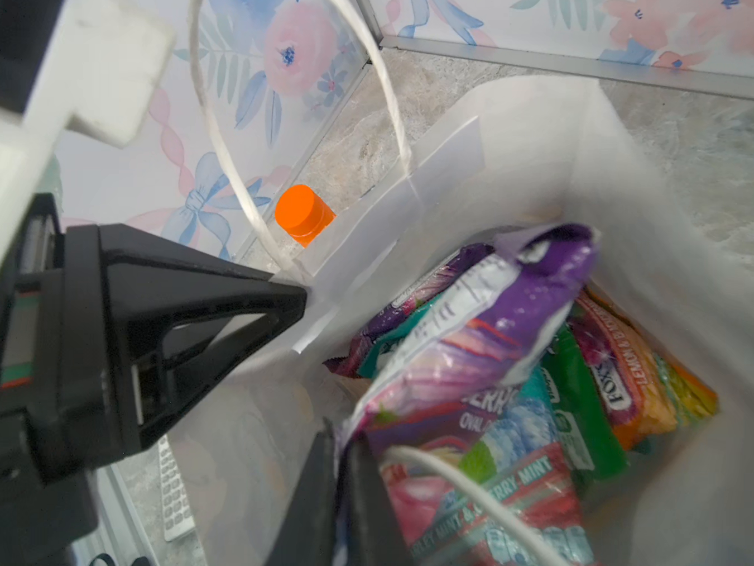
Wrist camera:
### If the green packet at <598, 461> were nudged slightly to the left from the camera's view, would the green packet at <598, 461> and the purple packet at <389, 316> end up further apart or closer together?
closer together

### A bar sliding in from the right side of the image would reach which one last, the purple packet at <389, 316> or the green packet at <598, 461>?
the purple packet

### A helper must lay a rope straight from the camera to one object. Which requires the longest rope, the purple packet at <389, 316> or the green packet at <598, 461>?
the purple packet

